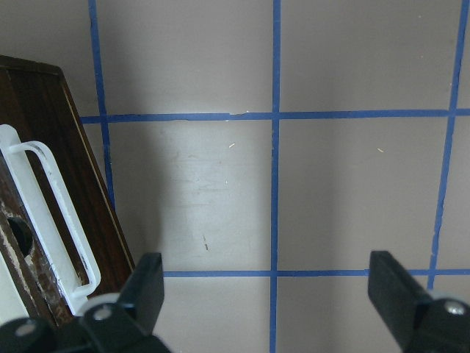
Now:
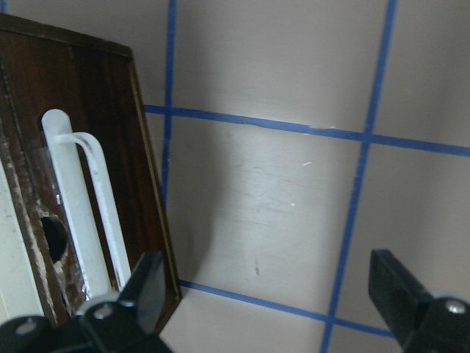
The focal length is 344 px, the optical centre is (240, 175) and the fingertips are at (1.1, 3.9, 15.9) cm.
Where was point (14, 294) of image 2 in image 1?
out of view
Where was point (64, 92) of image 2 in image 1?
[9, 110]
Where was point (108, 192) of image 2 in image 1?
[64, 189]
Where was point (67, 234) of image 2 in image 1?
[31, 231]
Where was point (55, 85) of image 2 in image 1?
[0, 104]
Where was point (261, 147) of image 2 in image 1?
[192, 138]
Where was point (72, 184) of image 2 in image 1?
[29, 187]
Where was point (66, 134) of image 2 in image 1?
[17, 144]
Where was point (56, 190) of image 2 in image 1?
[16, 193]
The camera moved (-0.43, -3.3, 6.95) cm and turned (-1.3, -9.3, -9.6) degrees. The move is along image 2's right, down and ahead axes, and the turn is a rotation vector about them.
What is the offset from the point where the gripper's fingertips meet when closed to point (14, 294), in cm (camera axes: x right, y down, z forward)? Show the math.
Match in image 1: out of view, so can't triangulate
Estimated depth ≈ 24.3 cm
Right of the camera ≈ -16.1 cm
Down from the camera ≈ 8.5 cm
From the fingertips = (right, down, depth) − fingertips = (-16.1, 8.5, 24.3) − (1.1, 3.9, 15.9) = (-17.2, 4.6, 8.4) cm
Between the fingers? no
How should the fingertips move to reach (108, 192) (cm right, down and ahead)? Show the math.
Match in image 1: (64, 189)
Lens distortion: small
With the camera's turn undone = (64, 189) rotated by (1.3, 9.3, 9.6) degrees = (130, 157)
Parallax in y = 157 − 192 = -35 px
Pixels from centre = 157 − 175 = -18 px
Depth = (focal length × move down − pixels from centre × move ahead) / parallax = (344 × (-3.3) − (-18) × 6.95) / (-35) = (-1135.2 − (-125.1)) / (-35) = -1010.1 / (-35) = 28.9 cm
Right of the camera = (x − centre x) × depth / focal length = (108 − 240) × 28.9 / 344 = -11.1 cm
Down from the camera = (y − centre y) × depth / focal length = (192 − 175) × 28.9 / 344 = 1.4 cm
From the fingertips = (right, down, depth) − fingertips = (-11.1, 1.4, 28.9) − (1.1, 3.9, 15.9) = (-12.2, -2.5, 13.0) cm
Between the fingers? no
